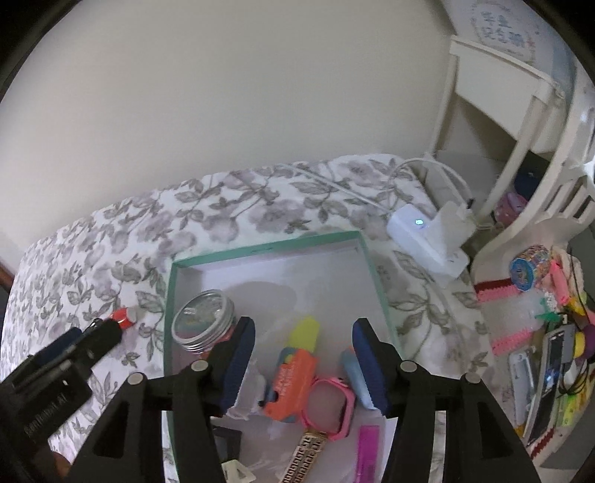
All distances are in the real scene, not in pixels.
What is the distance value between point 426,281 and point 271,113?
13.66 inches

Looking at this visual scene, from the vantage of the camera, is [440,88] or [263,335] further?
[440,88]

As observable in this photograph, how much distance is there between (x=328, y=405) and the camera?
0.187m

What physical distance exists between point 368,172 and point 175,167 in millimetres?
356

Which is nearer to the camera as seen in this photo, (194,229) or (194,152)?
(194,229)

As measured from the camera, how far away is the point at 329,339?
0.223m

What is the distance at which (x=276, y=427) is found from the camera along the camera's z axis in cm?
17.8

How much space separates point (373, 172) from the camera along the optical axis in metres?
0.361

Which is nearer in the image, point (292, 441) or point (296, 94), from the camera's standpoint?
point (292, 441)

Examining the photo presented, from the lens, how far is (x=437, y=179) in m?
0.384

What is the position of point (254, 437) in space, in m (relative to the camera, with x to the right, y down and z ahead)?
(-0.046, 0.171, 0.172)

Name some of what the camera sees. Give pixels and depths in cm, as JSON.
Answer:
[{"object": "white charger block", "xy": [428, 238], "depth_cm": 24.3}, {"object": "metal-lidded jar", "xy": [203, 320], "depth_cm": 19.6}, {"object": "teal-rimmed white box", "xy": [268, 247], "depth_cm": 25.9}, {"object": "pink watch", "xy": [331, 401], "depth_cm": 18.9}]

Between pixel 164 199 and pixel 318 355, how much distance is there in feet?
1.204

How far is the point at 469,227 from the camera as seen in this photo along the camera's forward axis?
0.196m

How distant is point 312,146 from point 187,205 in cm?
24.3

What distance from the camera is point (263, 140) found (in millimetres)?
360

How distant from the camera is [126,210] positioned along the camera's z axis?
13.95 inches

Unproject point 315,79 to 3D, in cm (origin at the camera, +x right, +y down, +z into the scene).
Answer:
(2.3, -29.2, 28.0)
